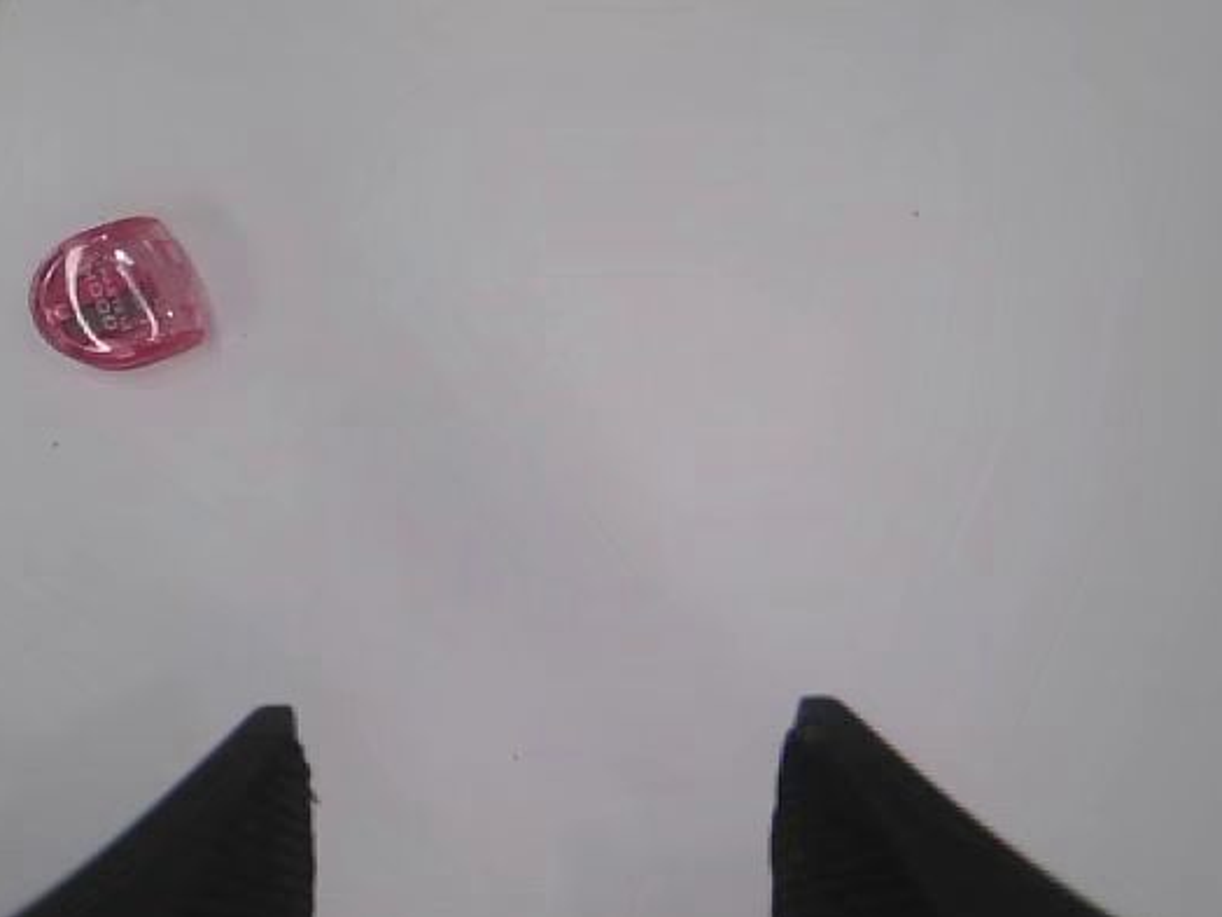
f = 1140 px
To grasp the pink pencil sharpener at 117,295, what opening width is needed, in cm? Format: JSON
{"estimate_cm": 4.2}
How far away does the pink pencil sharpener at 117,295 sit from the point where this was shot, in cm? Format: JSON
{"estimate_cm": 30.5}
